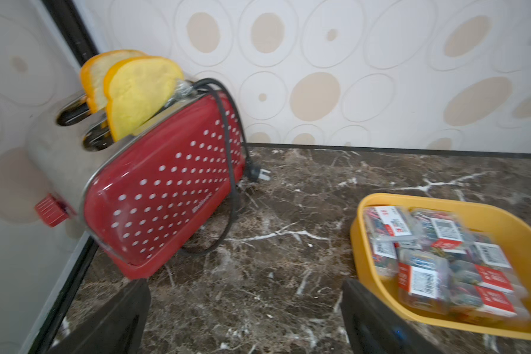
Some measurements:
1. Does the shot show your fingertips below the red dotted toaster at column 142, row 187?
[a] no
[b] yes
b
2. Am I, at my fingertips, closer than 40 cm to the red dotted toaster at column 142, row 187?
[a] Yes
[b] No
a
